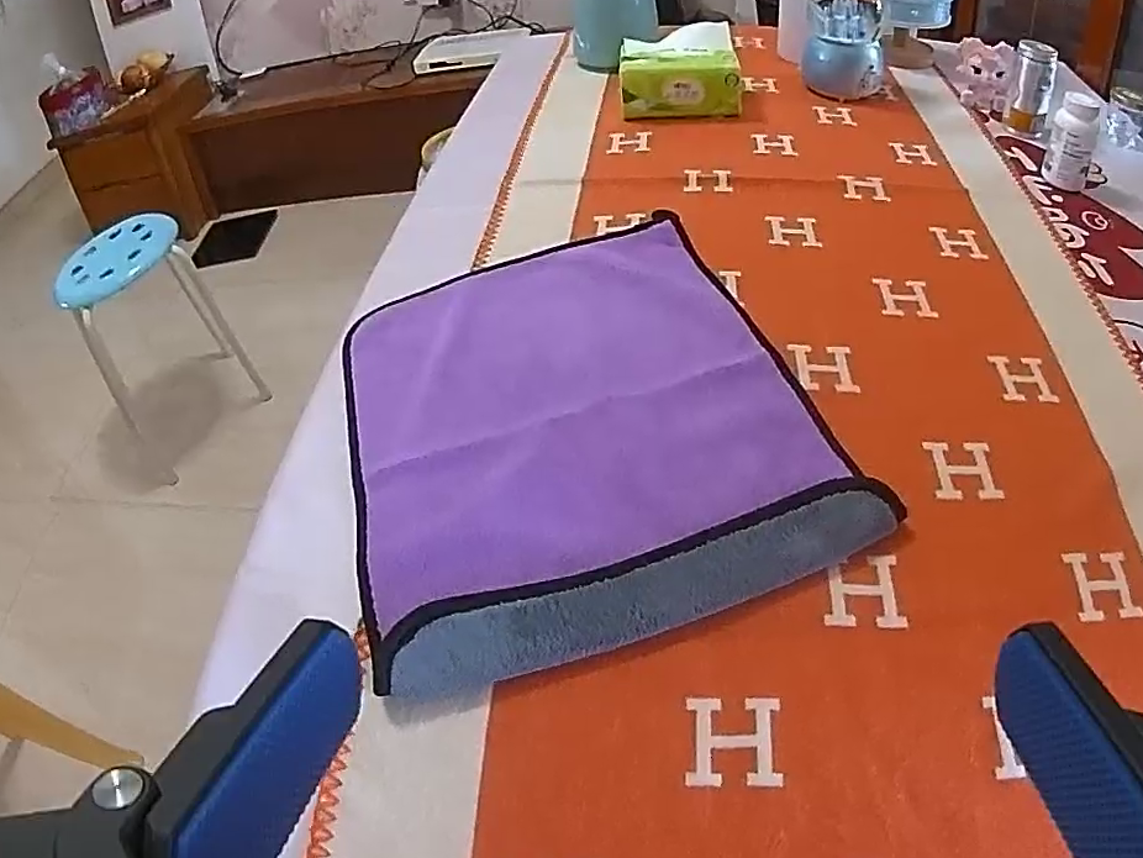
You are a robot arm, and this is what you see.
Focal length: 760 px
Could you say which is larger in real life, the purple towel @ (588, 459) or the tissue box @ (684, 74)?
The purple towel.
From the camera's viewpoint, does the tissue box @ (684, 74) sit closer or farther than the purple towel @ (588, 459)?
Farther.
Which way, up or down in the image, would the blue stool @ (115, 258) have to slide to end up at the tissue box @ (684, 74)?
Up.
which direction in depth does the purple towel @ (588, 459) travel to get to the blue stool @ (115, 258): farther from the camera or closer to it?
Farther.
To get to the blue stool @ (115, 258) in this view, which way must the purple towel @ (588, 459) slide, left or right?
Left.
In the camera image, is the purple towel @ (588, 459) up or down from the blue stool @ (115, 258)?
Down.
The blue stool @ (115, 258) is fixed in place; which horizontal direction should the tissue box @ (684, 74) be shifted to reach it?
Left.
